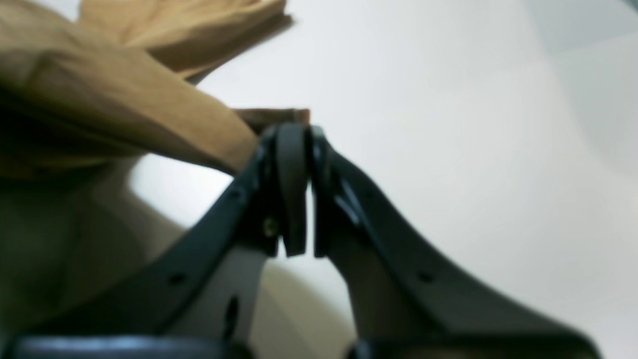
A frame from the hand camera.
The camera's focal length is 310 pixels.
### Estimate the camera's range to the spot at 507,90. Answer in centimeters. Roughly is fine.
32 cm, roughly.

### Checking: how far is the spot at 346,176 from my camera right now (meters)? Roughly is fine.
0.09 m.

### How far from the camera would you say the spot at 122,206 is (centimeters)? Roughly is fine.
The spot at 122,206 sits about 26 cm away.

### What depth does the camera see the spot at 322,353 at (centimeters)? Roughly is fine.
Roughly 21 cm.

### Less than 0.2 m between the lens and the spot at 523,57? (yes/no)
no

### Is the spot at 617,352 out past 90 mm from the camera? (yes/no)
yes

